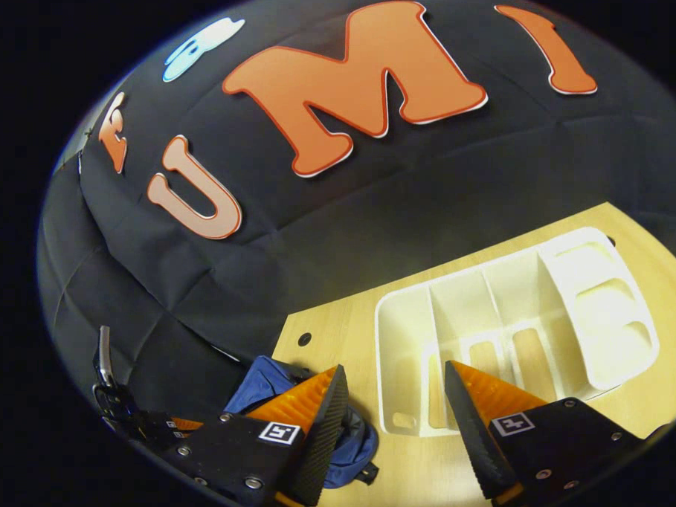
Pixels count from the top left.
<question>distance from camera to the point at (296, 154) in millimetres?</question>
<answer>368 mm</answer>
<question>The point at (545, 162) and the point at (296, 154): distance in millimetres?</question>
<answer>441 mm</answer>
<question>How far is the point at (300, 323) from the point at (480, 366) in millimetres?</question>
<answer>582 mm</answer>
